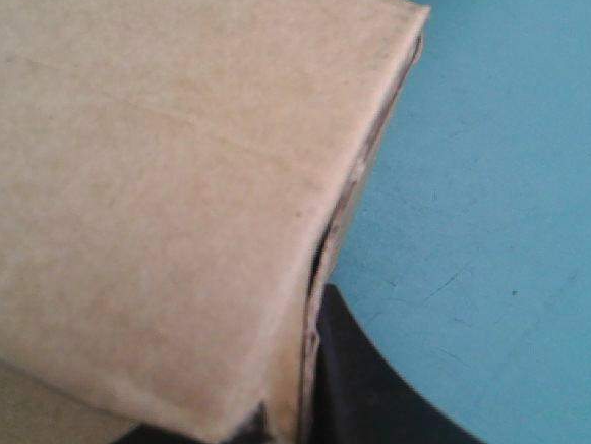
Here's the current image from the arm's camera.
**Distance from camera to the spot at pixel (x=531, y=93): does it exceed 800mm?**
No

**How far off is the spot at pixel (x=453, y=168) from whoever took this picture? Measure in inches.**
The spot at pixel (x=453, y=168) is at a depth of 13.1in.

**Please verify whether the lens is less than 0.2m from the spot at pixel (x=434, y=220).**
No

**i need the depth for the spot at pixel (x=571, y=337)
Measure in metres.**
Relative to the camera, the spot at pixel (x=571, y=337) sits at a depth of 0.307m.

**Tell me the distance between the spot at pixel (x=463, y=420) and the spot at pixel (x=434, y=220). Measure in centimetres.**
The Euclidean distance from the spot at pixel (x=463, y=420) to the spot at pixel (x=434, y=220) measures 11.8cm.

